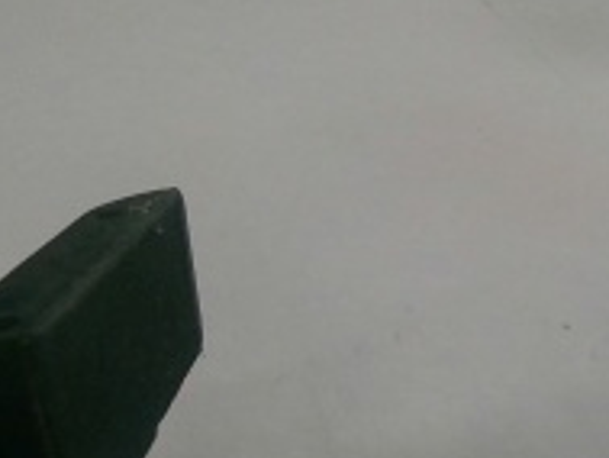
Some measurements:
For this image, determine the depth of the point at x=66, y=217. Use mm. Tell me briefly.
The point at x=66, y=217 is at a depth of 213 mm.

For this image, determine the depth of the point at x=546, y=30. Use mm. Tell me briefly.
The point at x=546, y=30 is at a depth of 279 mm.

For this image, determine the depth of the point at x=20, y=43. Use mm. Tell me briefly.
The point at x=20, y=43 is at a depth of 295 mm.

